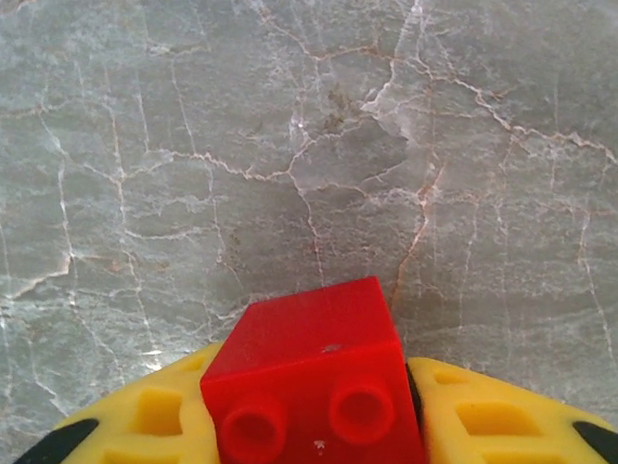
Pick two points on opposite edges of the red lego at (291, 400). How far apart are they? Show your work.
Real span ≈ 3.1 cm
Opposite edges: (213, 419), (405, 375)
Apparent span = √((405 − 213)² + (419 − 375)²) = 197 px
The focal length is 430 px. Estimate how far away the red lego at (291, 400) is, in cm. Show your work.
Distance = focal length × real span / apparent span = 430 × 3.1 / 197 = 6.8 cm
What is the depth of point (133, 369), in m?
0.10
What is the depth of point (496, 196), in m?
0.10
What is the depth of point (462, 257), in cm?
10.1
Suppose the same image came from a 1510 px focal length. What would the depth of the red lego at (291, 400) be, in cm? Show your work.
Distance = focal length × real span / apparent span = 1510 × 3.1 / 197 = 23.8 cm
